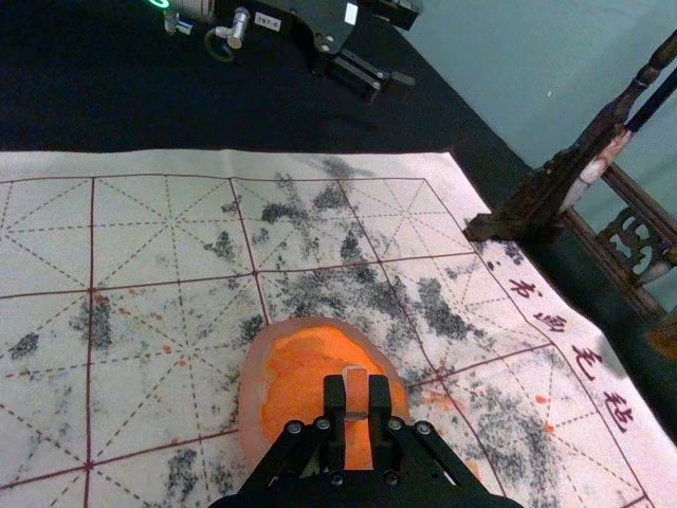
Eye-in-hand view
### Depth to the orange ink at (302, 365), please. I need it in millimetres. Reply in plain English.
From where the picture was taken, the orange ink at (302, 365) is about 234 millimetres away.

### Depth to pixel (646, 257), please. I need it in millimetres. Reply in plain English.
From where the picture was taken, pixel (646, 257) is about 288 millimetres away.

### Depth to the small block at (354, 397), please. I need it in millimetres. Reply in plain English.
From where the picture was taken, the small block at (354, 397) is about 151 millimetres away.

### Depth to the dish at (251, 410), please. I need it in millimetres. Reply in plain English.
From where the picture was taken, the dish at (251, 410) is about 209 millimetres away.

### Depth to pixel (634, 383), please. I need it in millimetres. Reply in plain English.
From where the picture was taken, pixel (634, 383) is about 301 millimetres away.

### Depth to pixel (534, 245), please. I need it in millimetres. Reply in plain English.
From where the picture was taken, pixel (534, 245) is about 391 millimetres away.

